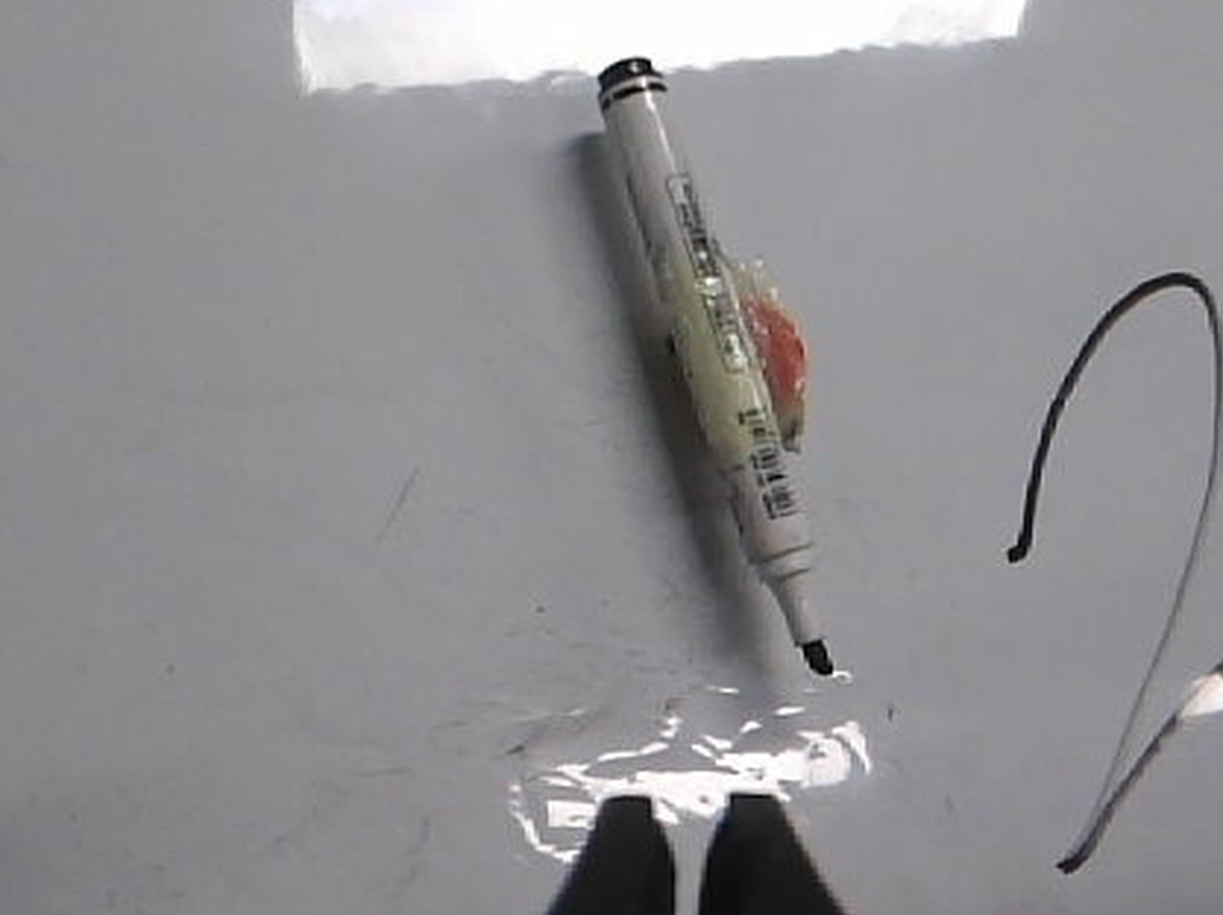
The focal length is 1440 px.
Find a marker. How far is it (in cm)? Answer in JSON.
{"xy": [696, 283], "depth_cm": 30.4}
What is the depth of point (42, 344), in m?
0.284
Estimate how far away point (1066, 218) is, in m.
0.359
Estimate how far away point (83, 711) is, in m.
0.273
